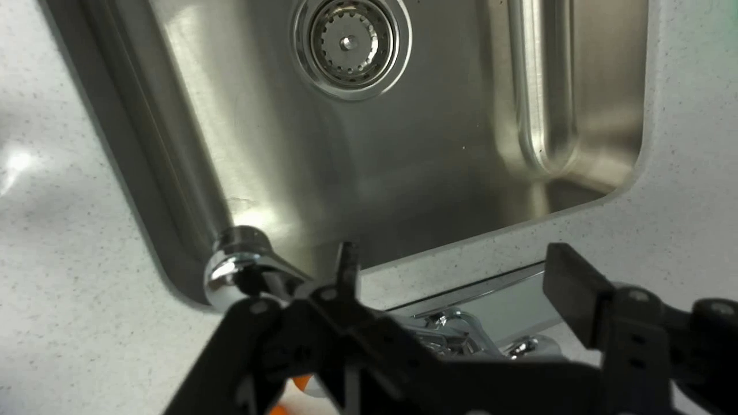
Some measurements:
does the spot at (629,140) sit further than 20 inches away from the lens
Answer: No
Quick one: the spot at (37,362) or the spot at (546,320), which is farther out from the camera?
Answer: spot at (546,320)
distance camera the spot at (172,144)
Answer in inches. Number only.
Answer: 14.6
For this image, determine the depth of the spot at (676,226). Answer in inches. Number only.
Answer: 14.6
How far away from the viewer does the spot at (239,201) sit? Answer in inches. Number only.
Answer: 16.5
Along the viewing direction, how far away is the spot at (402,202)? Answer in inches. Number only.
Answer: 18.3
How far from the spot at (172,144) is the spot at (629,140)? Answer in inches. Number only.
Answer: 15.5
